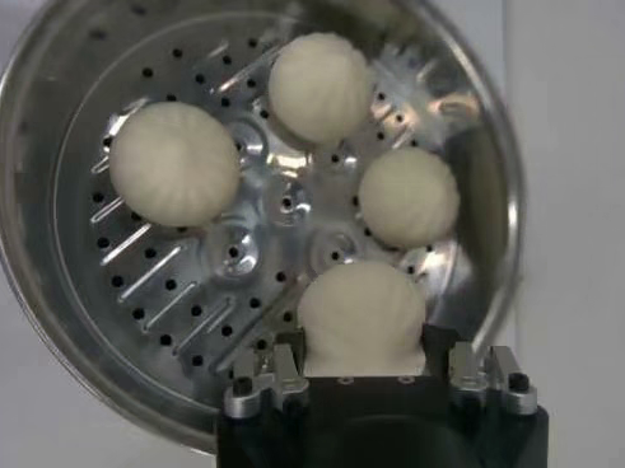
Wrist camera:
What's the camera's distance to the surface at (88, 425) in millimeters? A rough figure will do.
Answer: The camera is 373 millimetres from the surface at (88, 425).
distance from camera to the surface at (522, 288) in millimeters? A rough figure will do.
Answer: About 507 millimetres from the camera.
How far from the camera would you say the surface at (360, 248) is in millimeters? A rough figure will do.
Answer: 304 millimetres or so.
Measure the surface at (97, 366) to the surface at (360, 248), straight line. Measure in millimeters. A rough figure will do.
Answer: About 178 millimetres, straight-line.
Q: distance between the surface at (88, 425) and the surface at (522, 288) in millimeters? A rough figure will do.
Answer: Approximately 487 millimetres.
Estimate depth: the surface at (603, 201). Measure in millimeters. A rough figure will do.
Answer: Roughly 432 millimetres from the viewpoint.
